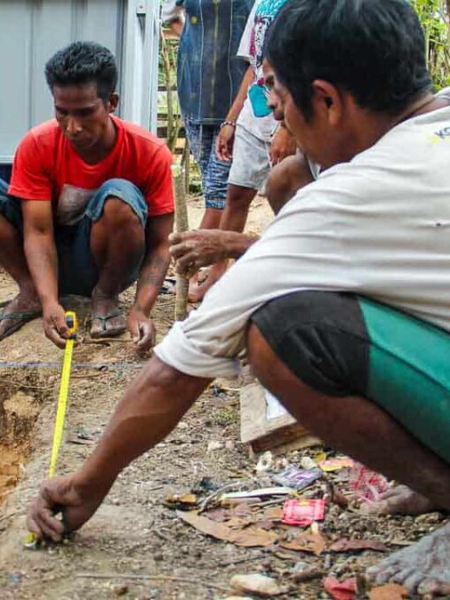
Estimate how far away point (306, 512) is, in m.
2.57
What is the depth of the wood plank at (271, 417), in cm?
301.2
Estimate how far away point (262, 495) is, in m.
2.73
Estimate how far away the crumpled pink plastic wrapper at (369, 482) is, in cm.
267.2
